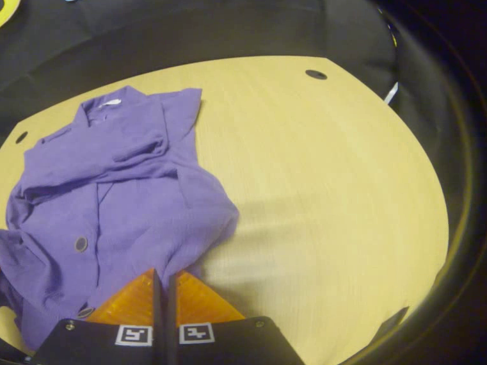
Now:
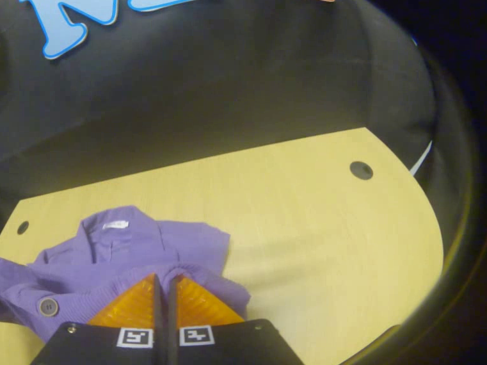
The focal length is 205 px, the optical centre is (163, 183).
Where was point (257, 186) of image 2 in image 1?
[223, 77]
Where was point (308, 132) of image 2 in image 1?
[269, 53]
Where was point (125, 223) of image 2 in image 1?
[119, 100]
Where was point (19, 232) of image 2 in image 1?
[17, 141]
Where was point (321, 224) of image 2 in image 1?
[274, 95]
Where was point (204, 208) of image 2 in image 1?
[180, 89]
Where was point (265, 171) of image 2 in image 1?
[230, 71]
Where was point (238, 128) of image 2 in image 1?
[209, 44]
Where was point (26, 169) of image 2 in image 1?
[29, 89]
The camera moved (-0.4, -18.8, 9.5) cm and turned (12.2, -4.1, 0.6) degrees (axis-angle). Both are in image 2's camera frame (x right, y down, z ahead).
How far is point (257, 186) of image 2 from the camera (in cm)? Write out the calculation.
Match in image 1: (223, 77)
Lens distortion: too large to triangulate
Depth by eye ≈ 33.0 cm
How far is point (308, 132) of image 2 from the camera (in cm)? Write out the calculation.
Match in image 1: (269, 53)
Lens distortion: too large to triangulate
Depth by eye ≈ 35.7 cm
